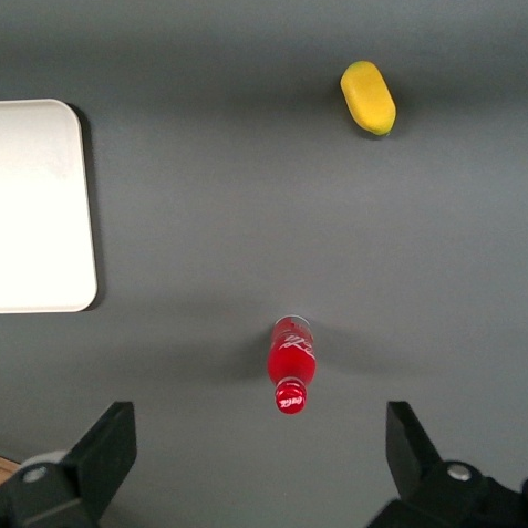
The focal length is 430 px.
Should you shift left or right to be lined up with the bottle?
right
Along the line the hand is pointing, how far ahead of the fingertips does the bottle lie, in meters? Roughly is fine.
0.27
